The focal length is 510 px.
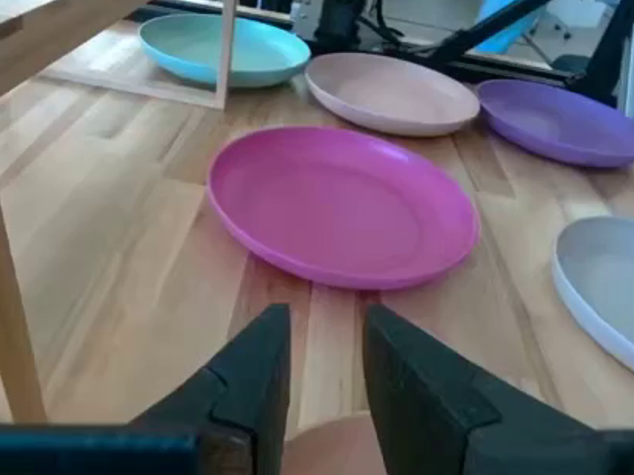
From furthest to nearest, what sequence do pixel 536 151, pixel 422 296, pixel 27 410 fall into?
pixel 536 151, pixel 422 296, pixel 27 410

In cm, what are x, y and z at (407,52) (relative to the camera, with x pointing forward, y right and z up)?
(71.3, 12.5, 25.9)

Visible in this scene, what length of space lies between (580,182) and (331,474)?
42.1 centimetres

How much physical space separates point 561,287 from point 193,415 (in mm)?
340

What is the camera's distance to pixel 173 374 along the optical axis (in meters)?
0.249

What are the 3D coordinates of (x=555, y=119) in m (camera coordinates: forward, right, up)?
(0.634, 0.291, 0.145)

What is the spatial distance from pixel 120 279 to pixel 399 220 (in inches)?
8.29

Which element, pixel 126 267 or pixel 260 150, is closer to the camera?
pixel 126 267

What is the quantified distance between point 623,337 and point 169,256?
0.280 meters

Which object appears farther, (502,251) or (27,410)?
(502,251)

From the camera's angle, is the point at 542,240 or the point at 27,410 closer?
the point at 27,410

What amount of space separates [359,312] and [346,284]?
0.021 metres

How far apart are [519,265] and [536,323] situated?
61 mm

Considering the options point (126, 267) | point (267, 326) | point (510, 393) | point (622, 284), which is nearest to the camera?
point (510, 393)

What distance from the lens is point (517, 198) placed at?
1.533 ft

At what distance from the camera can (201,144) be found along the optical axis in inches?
17.36

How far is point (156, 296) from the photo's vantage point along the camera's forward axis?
288 millimetres

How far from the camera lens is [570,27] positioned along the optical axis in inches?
98.72

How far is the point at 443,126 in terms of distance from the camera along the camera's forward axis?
523 millimetres

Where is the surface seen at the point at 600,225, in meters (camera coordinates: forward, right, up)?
(0.421, 0.229, 0.010)

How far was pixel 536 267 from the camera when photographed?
385mm

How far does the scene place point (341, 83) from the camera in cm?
61.5

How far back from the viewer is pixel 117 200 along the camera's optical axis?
354mm
